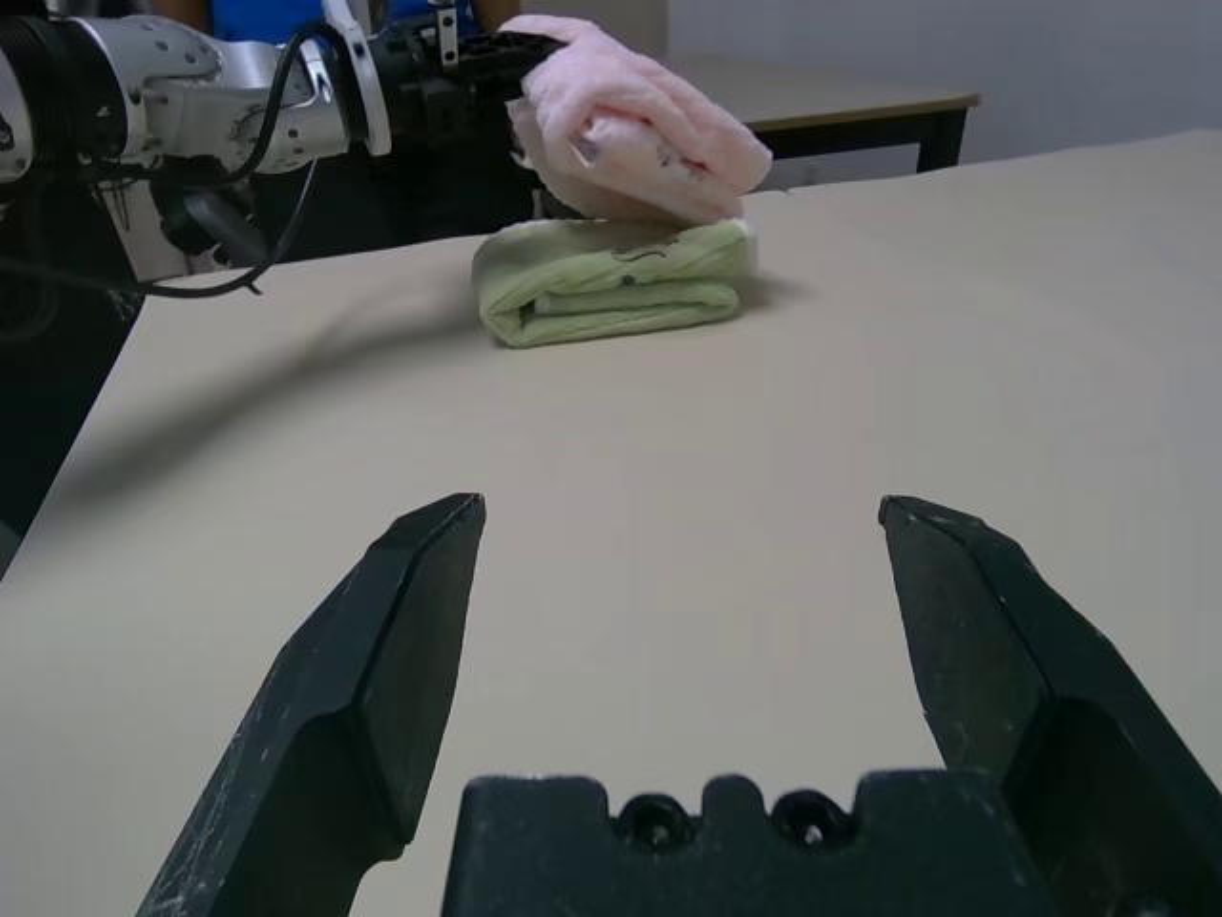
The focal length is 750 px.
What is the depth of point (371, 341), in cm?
48.7
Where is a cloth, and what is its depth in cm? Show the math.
Position in the image: (558, 281)
Endpoints: (479, 291), (755, 256)
Size in pixels = sqrt((755 - 479)**2 + (291 - 256)**2) = 278 px
Physical size ~ 18.3 cm
Depth = focal length * physical size / size in pixels = 750 * 18.3 / 278 = 49.4 cm
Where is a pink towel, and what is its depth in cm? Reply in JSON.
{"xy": [621, 138], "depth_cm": 43.6}
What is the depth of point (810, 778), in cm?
20.4
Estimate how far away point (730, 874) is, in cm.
5.7
